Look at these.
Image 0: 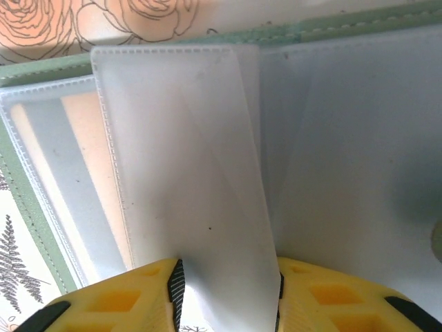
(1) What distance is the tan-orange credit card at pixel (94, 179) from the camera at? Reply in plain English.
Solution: The tan-orange credit card at pixel (94, 179) sits 0.096 m from the camera.
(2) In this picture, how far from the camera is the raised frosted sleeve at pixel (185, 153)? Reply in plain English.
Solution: From the look of it, the raised frosted sleeve at pixel (185, 153) is 0.081 m from the camera.
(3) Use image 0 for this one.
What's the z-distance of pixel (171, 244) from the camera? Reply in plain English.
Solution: From the look of it, pixel (171, 244) is 0.095 m from the camera.
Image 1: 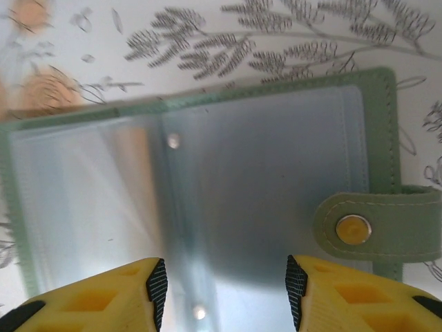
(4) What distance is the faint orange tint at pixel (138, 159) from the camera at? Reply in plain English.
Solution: Measured from the camera, the faint orange tint at pixel (138, 159) is 0.110 m away.
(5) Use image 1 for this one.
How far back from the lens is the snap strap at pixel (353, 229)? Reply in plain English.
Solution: From the lens, the snap strap at pixel (353, 229) is about 0.089 m away.
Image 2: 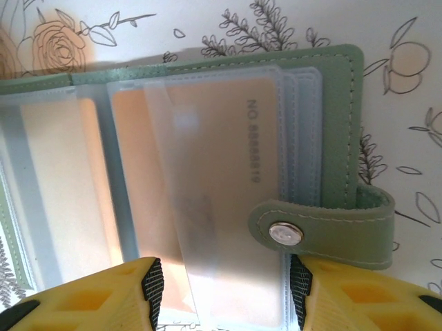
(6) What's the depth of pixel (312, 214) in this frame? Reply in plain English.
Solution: The depth of pixel (312, 214) is 0.071 m.
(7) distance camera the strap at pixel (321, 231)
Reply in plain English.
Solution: The strap at pixel (321, 231) appears at a camera distance of 0.073 m.
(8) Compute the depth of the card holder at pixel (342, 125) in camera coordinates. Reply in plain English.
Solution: Measured from the camera, the card holder at pixel (342, 125) is 0.075 m away.
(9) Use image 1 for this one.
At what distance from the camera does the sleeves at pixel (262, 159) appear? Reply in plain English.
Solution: From the lens, the sleeves at pixel (262, 159) are about 0.100 m away.
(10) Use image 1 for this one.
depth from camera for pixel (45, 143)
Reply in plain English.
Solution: The estimated depth of pixel (45, 143) from the camera is 0.117 m.
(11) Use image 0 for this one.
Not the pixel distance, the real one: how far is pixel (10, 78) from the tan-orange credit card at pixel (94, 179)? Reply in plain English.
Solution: Measured in 3D, the distance from pixel (10, 78) to the tan-orange credit card at pixel (94, 179) is 0.043 m.
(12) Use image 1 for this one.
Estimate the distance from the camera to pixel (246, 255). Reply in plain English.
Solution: The distance from the camera to pixel (246, 255) is 0.106 m.
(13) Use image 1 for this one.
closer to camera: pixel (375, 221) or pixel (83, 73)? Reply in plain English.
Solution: Of pixel (375, 221) and pixel (83, 73), the lower depth value goes to pixel (375, 221).
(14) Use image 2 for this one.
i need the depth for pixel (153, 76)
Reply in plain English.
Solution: The range from the camera to pixel (153, 76) is 0.087 m.
